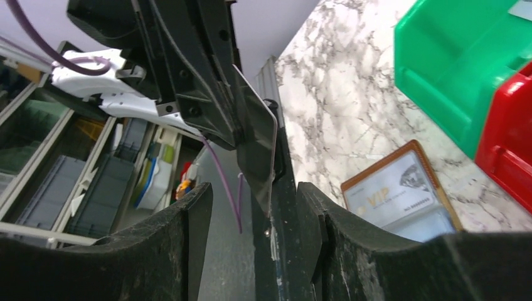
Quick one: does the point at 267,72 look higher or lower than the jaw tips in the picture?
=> higher
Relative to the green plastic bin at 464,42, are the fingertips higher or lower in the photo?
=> lower
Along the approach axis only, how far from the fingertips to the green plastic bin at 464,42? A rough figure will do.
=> 16 cm
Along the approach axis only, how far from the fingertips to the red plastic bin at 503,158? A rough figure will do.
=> 2 cm
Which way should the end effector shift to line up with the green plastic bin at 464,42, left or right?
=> right
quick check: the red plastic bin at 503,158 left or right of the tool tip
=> right
